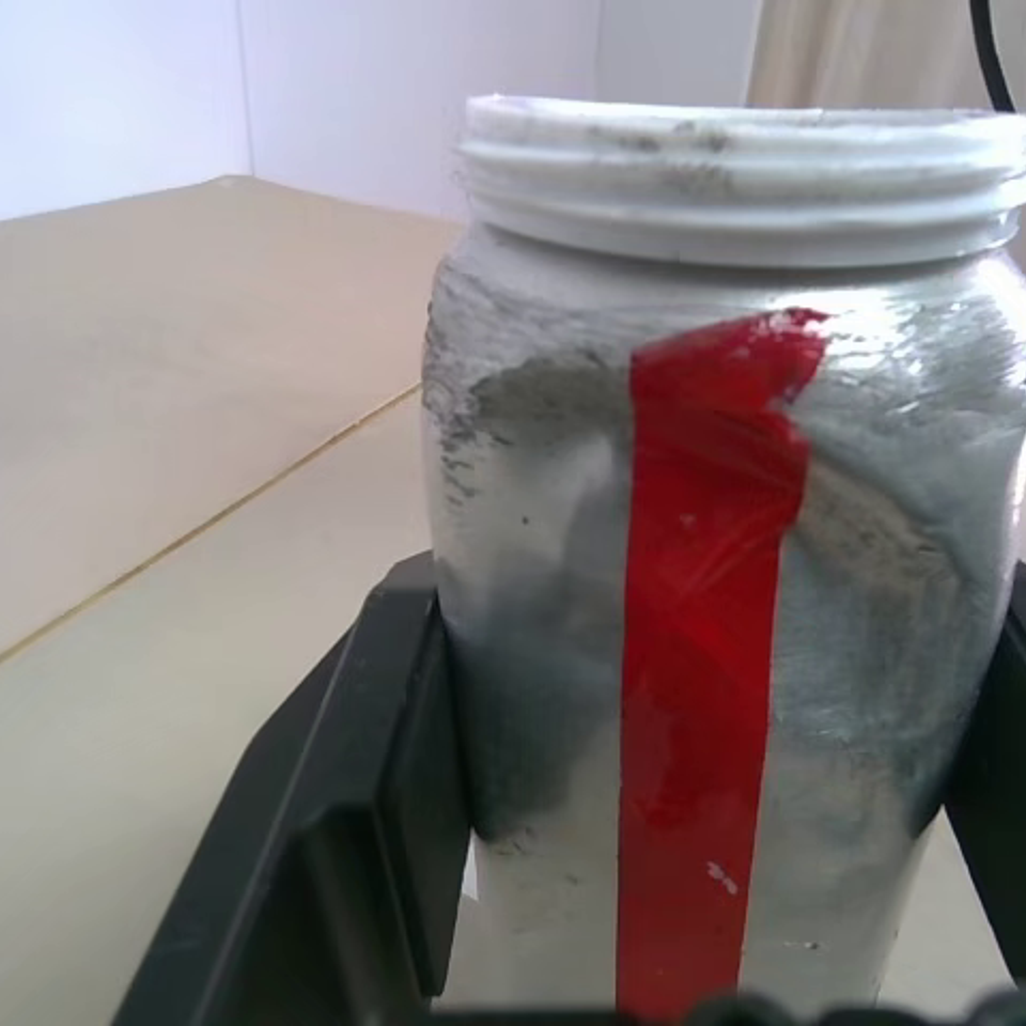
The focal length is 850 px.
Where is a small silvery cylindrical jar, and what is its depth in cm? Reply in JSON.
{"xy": [727, 383], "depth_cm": 5.6}
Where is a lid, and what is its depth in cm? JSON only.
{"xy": [736, 187], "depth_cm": 5.4}
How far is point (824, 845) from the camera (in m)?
0.07
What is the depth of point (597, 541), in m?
0.06
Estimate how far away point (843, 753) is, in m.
0.07
